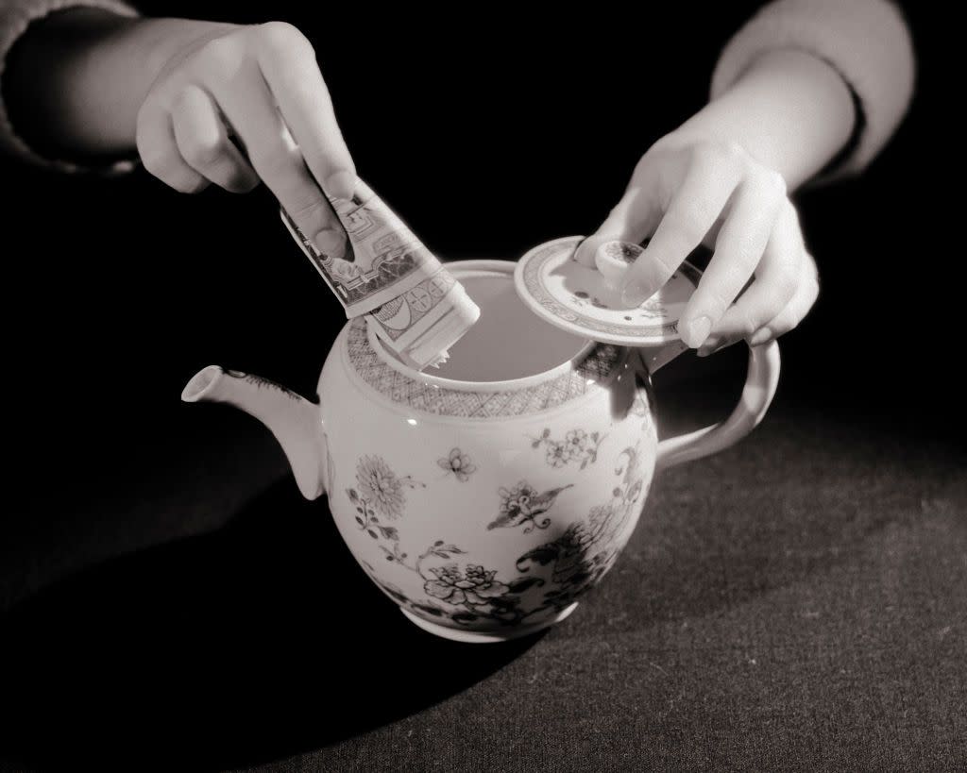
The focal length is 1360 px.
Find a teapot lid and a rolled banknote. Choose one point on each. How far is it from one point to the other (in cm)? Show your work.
Teapot lid: pixel (601, 294), depth: about 52.2 cm
Rolled banknote: pixel (392, 280), depth: about 50.2 cm
Offset across the image: about 7.9 cm
Depth offset = 52.2 - 50.2 = 2.0 cm
Straight-line distance = sqrt(offset across the image^2 + depth offset^2) = sqrt(7.9^2 + 2.0^2) = 8.1 cm
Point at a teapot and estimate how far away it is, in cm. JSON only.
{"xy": [486, 454], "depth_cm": 49.5}
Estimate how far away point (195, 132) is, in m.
0.481
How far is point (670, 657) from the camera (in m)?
0.573
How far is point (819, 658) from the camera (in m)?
0.572
